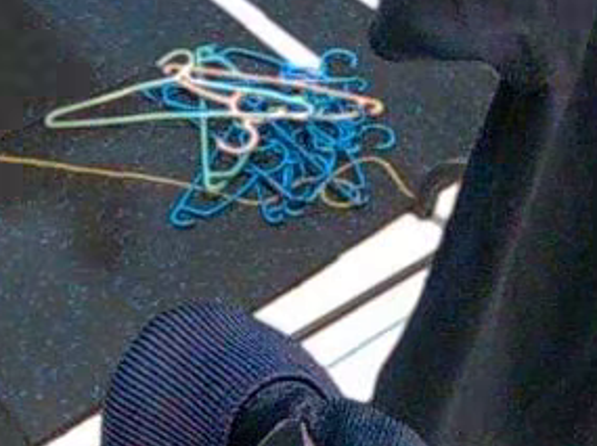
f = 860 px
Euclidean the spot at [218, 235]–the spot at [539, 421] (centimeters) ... 52.9
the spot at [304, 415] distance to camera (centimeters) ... 10.0
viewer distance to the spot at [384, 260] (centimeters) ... 110.7
